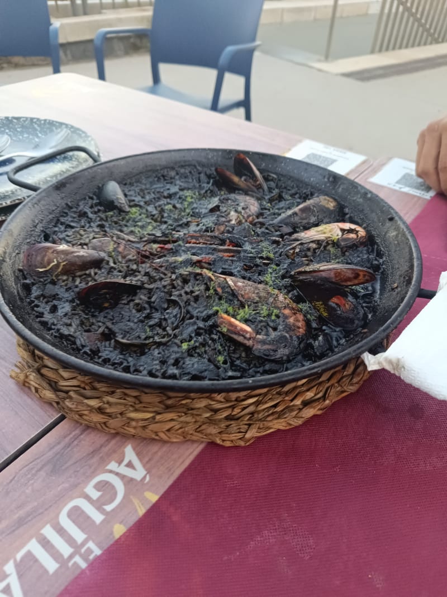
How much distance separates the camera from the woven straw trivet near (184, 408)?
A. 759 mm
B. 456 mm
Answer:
B
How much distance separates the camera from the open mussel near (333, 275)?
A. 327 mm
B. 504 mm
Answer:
B
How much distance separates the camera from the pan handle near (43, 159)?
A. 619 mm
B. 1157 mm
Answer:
A
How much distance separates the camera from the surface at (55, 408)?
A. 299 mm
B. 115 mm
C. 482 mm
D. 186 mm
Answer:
C
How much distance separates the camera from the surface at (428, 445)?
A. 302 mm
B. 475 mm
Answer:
B
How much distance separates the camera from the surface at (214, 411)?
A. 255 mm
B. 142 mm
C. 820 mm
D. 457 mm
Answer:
D
